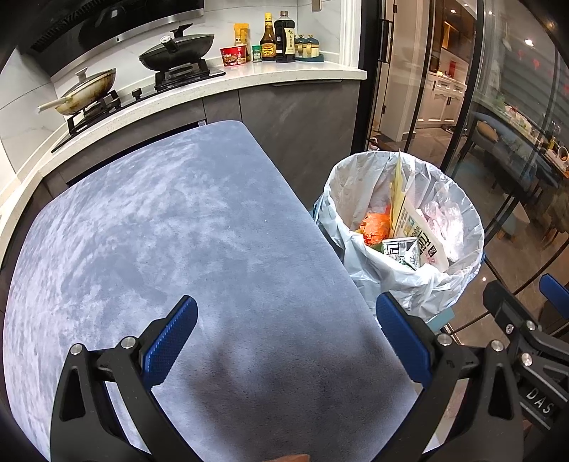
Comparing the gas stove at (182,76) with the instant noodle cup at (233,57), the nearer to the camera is the gas stove.
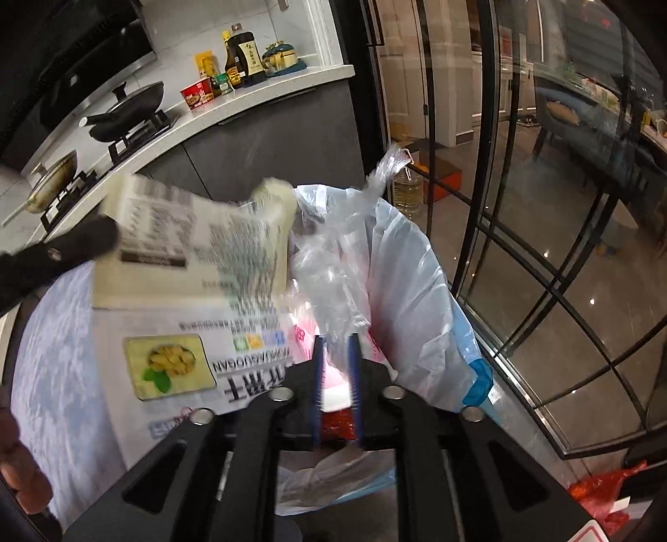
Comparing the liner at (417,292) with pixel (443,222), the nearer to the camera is the liner at (417,292).
